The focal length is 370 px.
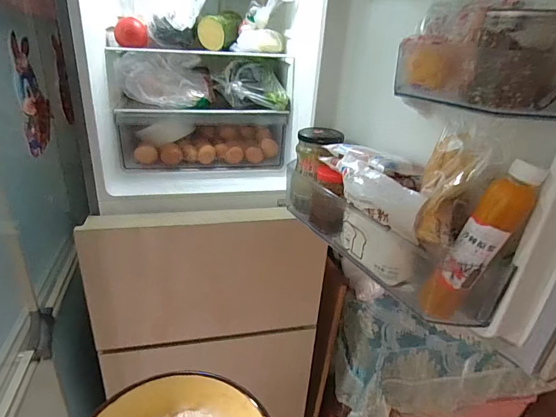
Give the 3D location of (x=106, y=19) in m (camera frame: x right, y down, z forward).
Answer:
(-0.375, -0.410, 0.778)

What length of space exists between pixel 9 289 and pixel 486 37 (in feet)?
2.444

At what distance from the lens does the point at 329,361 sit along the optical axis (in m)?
1.222

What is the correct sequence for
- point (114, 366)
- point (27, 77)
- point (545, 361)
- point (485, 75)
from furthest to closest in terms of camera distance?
point (114, 366), point (27, 77), point (545, 361), point (485, 75)

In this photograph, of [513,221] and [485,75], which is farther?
[513,221]

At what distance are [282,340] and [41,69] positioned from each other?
967 millimetres

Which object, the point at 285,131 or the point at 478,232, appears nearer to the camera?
the point at 478,232

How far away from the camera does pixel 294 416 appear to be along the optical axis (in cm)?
113.4

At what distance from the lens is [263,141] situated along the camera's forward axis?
101.1 cm

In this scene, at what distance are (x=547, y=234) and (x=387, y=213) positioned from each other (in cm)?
17.5

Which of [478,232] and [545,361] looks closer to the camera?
[478,232]

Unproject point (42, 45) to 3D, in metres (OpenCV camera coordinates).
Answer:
(-0.540, -0.373, 0.815)

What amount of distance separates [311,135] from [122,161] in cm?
48.6

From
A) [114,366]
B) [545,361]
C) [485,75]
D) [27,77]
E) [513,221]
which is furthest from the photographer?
[114,366]

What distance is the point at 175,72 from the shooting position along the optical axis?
2.980 feet

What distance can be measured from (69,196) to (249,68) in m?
0.572

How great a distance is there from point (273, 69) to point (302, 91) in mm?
150

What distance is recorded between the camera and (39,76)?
32.18 inches

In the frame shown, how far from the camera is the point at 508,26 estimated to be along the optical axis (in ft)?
1.134

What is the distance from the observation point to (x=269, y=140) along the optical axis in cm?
101.7

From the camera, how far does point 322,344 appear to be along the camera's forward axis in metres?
1.206

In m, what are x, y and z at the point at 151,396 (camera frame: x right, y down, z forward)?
(-0.130, 0.192, 0.370)

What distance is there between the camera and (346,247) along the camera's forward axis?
57.7cm
